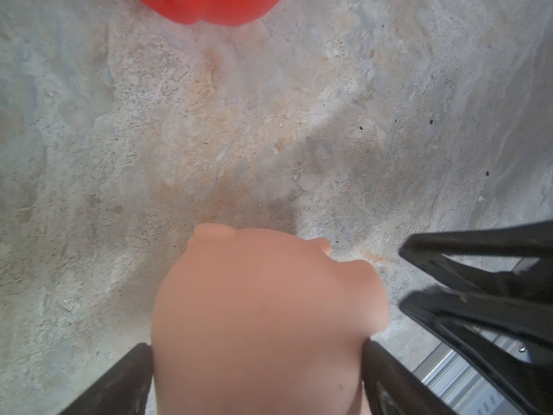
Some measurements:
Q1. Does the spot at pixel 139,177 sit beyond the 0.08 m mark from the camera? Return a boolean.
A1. true

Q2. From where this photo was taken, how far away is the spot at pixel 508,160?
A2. 0.252 m

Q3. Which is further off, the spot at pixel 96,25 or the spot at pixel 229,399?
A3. the spot at pixel 96,25

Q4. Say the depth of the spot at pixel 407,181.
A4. 0.207 m

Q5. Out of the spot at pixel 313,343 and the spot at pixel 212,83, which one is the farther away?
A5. the spot at pixel 212,83

